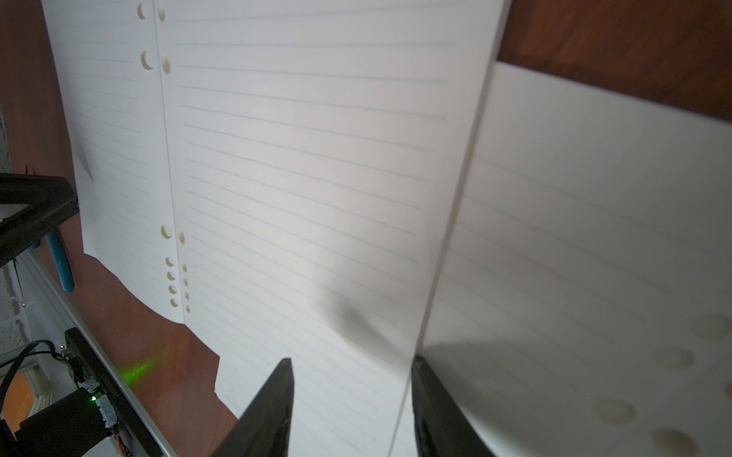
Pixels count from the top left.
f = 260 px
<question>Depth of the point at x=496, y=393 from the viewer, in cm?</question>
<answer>8.9 cm, roughly.</answer>
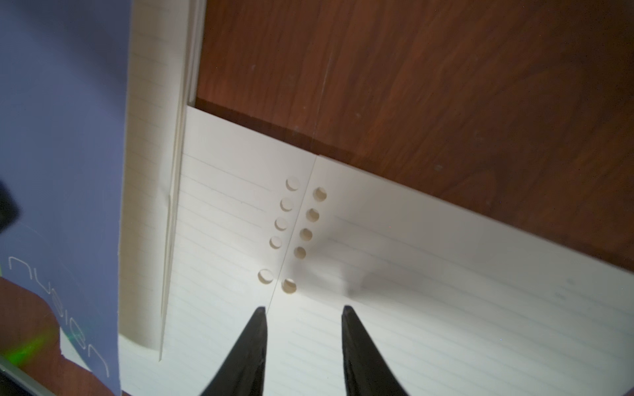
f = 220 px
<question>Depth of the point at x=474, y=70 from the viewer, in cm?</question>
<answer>7.7 cm, roughly.</answer>
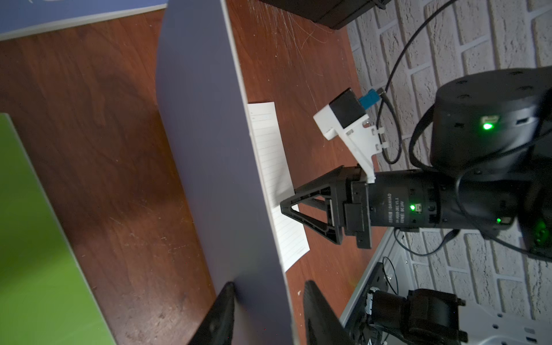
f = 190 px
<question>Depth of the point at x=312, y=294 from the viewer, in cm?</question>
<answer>8.1 cm, roughly.</answer>
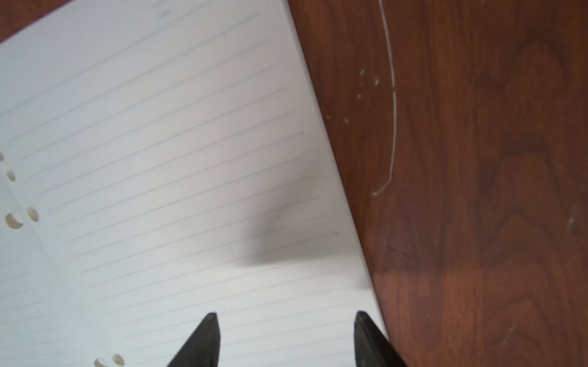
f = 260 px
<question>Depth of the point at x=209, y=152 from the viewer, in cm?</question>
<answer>10.4 cm, roughly.</answer>
